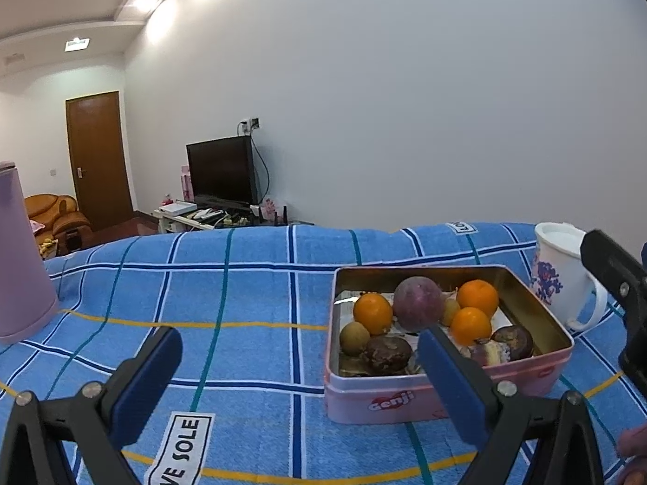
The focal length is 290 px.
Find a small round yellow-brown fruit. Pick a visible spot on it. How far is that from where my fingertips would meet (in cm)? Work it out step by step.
Where the fingertips would meet: at (298, 321), depth ≈ 13.1 cm
Small round yellow-brown fruit: at (354, 337), depth ≈ 23.2 cm
Forward = object depth - fingertip depth = 23.2 - 13.1 = 10.1 cm
Right of the fingertips ≈ 4.8 cm
Down from the fingertips ≈ 4.2 cm
Total distance = sqrt(forward^2 + right^2 + down^2) = sqrt(10.1^2 + 4.8^2 + 4.2^2) = 11.9 cm
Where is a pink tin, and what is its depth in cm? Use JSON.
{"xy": [354, 400], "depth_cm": 15.8}
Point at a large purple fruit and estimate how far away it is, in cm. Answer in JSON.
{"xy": [419, 299], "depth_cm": 23.3}
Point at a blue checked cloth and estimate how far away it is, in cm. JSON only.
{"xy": [246, 297], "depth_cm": 31.3}
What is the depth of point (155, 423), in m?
0.17
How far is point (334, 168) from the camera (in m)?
1.47
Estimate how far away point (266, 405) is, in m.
0.19
